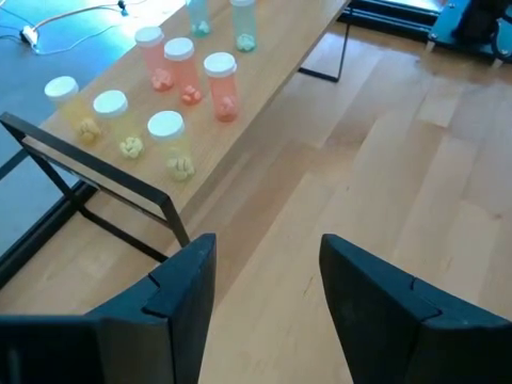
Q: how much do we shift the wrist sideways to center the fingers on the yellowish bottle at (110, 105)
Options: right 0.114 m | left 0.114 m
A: left 0.114 m
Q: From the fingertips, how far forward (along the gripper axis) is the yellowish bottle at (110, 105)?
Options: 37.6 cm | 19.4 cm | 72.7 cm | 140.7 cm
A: 19.4 cm
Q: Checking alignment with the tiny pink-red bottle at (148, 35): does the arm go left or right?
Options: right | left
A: left
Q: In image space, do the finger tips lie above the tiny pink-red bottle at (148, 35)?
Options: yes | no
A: no
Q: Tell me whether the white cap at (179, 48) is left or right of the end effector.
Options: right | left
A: left
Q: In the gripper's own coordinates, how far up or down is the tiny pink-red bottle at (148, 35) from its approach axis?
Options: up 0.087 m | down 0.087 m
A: up 0.087 m
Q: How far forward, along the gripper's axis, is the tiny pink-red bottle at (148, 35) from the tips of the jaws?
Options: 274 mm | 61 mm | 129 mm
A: 274 mm
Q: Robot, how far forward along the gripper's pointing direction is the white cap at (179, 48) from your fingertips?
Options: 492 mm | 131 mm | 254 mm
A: 254 mm
